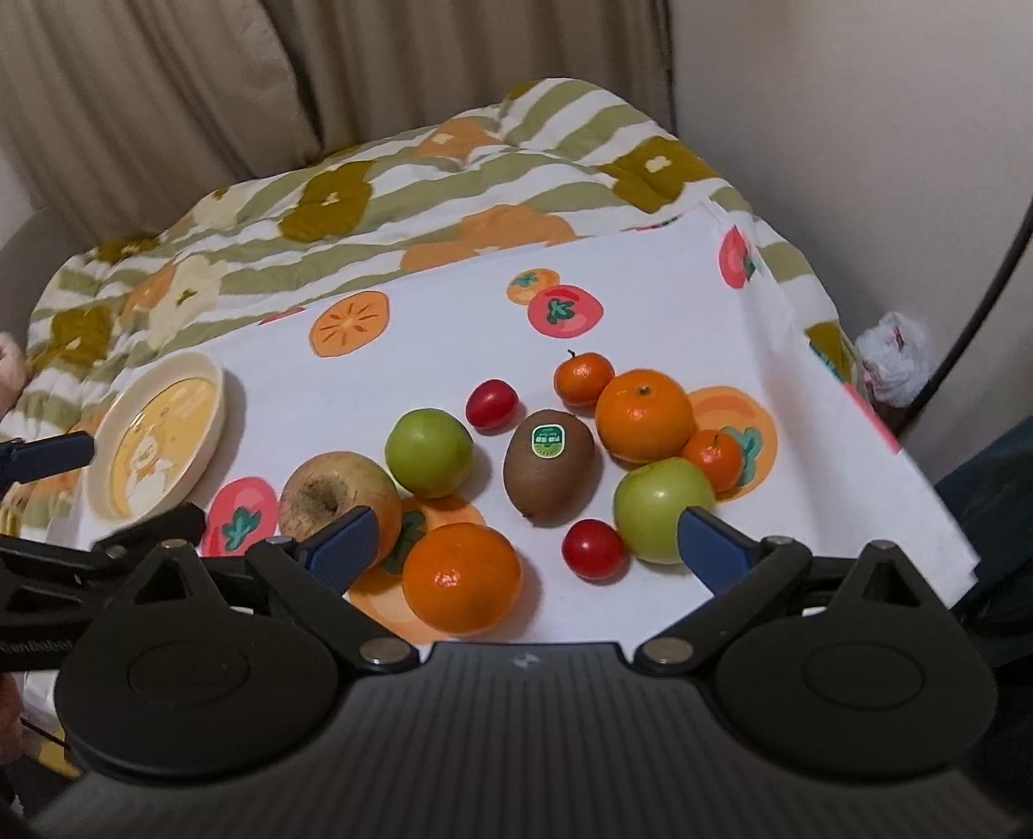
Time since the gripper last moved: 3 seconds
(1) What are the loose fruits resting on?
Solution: The fruits are resting on a white cloth printed with fruit pictures.
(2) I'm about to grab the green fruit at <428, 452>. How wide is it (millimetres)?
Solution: About 53 mm
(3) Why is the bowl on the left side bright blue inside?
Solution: It isn't blue; it's yellow-orange inside.
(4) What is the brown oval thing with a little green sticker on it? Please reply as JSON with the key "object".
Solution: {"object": "kiwi"}
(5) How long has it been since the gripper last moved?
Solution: 3 seconds
